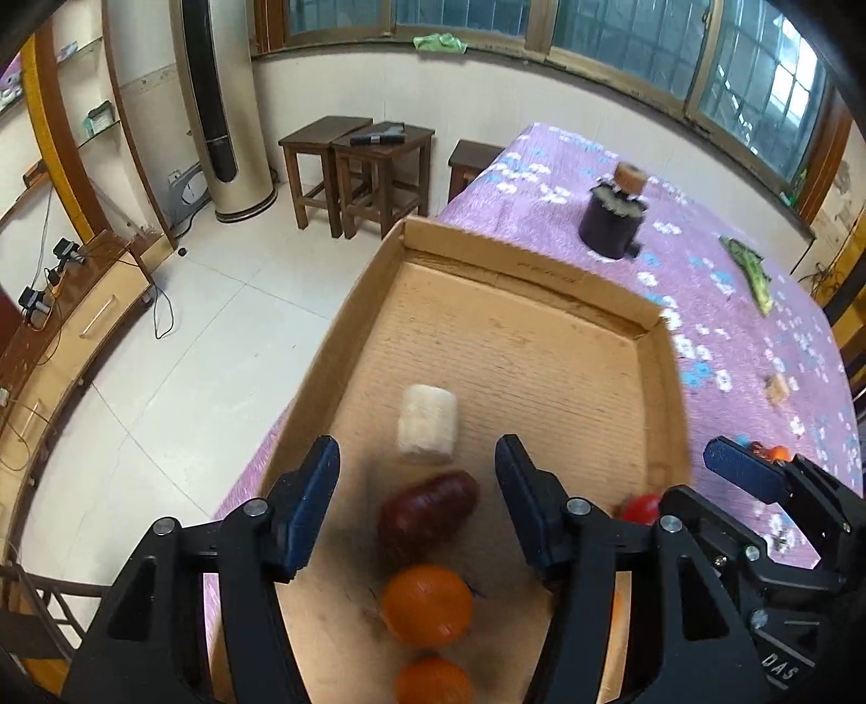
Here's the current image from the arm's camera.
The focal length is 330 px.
If you trim the photo inward from its right edge, which gets cut off first, the white chunk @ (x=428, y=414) or the cork lid? Answer: the cork lid
Going straight to the white chunk from the cork lid, does the wrist move toward the image's right or left side? Answer: left
Suppose the cork lid and the white chunk were shifted, keeping their distances from the camera, so it looked straight through both. Which would be at the back, the cork lid or the white chunk? Answer: the cork lid
